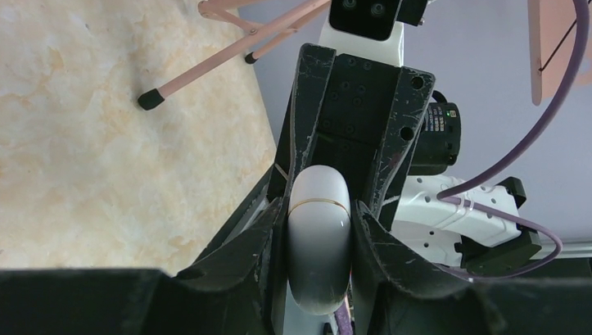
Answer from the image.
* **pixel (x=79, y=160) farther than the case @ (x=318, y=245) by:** 235 millimeters
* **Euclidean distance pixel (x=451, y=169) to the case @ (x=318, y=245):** 754 millimeters
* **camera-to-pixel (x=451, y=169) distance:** 781 millimeters
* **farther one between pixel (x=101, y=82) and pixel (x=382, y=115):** pixel (x=101, y=82)
